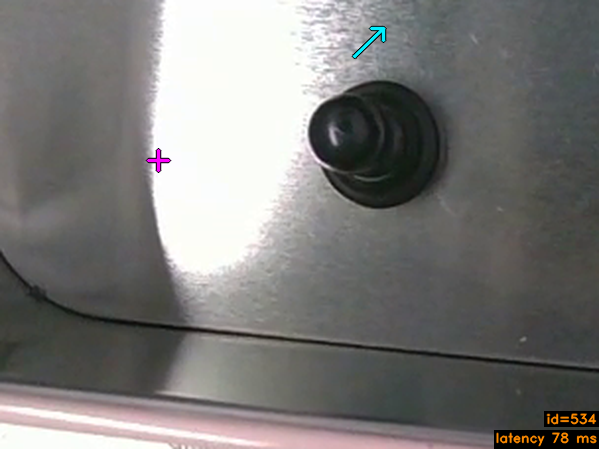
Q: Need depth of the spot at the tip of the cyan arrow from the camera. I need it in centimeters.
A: 11.5 cm
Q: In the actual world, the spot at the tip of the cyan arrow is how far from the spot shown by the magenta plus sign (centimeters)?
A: 3.6 cm
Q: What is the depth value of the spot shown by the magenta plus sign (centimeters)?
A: 12.5 cm
